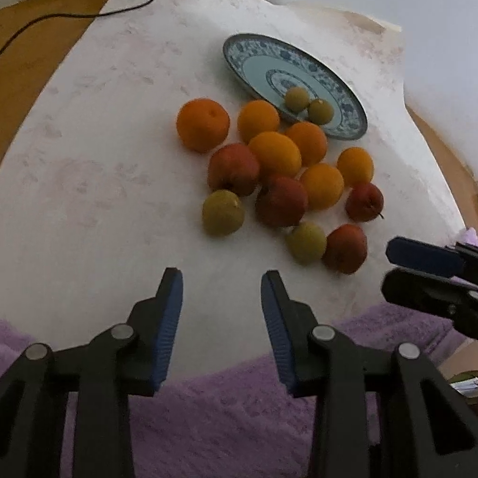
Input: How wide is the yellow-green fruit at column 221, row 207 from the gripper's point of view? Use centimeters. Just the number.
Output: 2.3
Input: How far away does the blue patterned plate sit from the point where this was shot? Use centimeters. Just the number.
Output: 30.0
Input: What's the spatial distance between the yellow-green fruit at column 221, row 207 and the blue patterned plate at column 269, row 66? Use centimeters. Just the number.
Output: 22.1
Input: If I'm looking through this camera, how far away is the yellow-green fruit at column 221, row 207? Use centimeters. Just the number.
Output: 15.3
